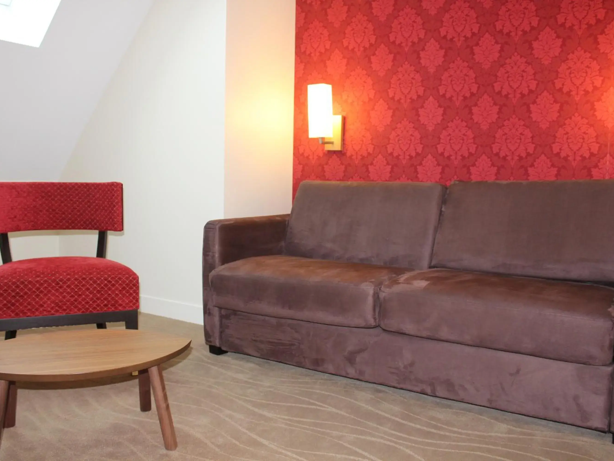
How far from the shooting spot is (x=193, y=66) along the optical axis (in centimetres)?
315

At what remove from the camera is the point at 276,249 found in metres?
2.95

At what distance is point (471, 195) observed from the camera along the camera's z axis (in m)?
2.56

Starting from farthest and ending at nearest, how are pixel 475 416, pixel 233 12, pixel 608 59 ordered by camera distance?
pixel 233 12 > pixel 608 59 > pixel 475 416

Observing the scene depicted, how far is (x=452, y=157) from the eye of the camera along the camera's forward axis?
9.80 ft

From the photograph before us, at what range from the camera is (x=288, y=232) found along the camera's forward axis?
118 inches

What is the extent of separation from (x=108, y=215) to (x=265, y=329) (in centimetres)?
96

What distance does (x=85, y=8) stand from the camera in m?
3.08

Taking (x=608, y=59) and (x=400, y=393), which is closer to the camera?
(x=400, y=393)

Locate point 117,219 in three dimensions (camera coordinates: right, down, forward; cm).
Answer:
(-92, -5, 260)

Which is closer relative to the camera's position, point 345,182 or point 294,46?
point 345,182

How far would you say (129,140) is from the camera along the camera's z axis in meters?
3.50

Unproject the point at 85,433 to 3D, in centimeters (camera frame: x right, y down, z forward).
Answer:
(-73, 67, 175)

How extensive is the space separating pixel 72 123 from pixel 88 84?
0.33 m

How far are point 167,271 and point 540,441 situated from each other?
2.32 meters

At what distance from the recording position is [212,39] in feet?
9.97

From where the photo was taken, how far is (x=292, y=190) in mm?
3596

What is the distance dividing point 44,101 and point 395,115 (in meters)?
2.21

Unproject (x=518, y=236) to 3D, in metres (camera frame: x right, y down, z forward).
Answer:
(0.91, 0.03, 2.34)

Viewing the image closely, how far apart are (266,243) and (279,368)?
2.35 ft

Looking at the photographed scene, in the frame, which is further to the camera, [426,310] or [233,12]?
[233,12]

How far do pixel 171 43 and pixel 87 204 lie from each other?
3.94ft

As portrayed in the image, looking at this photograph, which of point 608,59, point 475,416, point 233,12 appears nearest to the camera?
point 475,416
